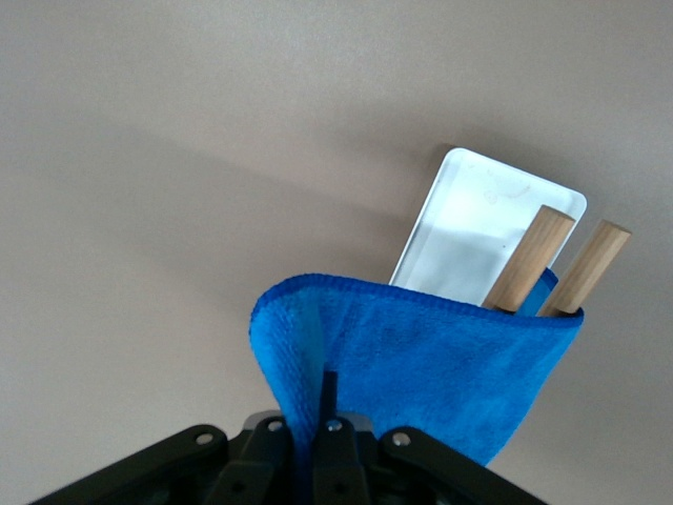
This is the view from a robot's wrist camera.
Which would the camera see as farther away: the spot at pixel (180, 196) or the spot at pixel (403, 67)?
the spot at pixel (180, 196)

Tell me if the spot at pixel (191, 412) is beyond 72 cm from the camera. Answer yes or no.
no

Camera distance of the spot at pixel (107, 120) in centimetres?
32.2 cm

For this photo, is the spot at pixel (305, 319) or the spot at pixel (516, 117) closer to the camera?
the spot at pixel (305, 319)

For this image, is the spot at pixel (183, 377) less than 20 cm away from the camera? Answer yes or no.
no

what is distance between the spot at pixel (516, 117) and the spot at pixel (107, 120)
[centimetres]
31.1 cm

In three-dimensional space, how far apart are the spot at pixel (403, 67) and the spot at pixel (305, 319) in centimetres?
21.8 cm

